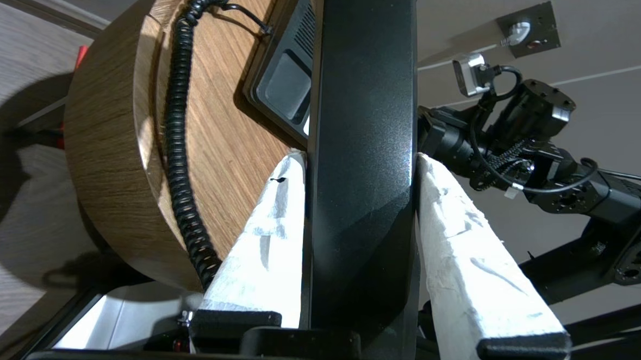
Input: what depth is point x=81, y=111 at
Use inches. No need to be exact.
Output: 13 inches
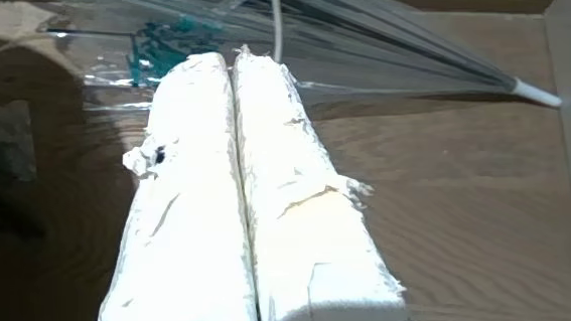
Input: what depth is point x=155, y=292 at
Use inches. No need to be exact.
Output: 3 inches
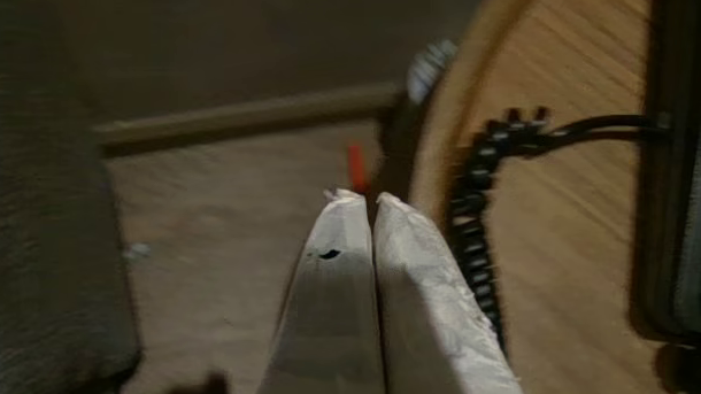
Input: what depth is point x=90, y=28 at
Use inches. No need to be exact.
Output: 23 inches
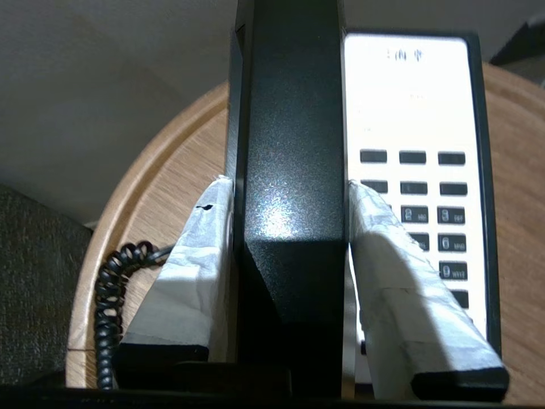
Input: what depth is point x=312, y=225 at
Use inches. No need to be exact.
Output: 4 inches
